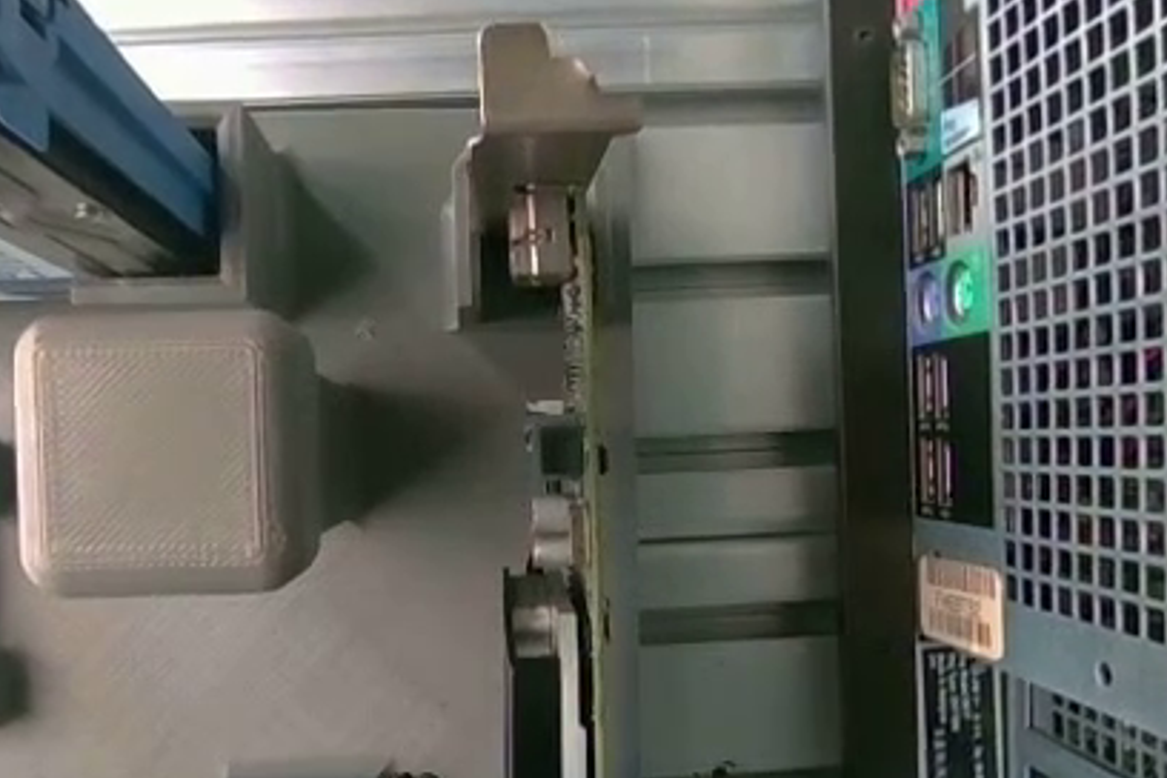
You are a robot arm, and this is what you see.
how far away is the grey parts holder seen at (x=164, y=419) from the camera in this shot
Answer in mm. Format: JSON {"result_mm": 113}
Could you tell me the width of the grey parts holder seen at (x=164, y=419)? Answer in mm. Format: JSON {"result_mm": 30}
